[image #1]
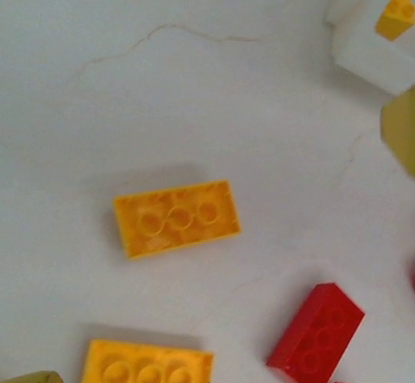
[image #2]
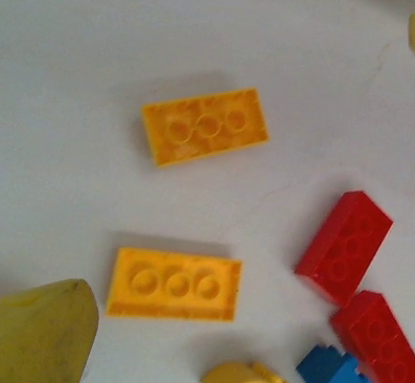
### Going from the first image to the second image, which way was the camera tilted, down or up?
down

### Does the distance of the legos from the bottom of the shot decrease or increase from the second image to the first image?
decrease

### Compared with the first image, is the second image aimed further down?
yes

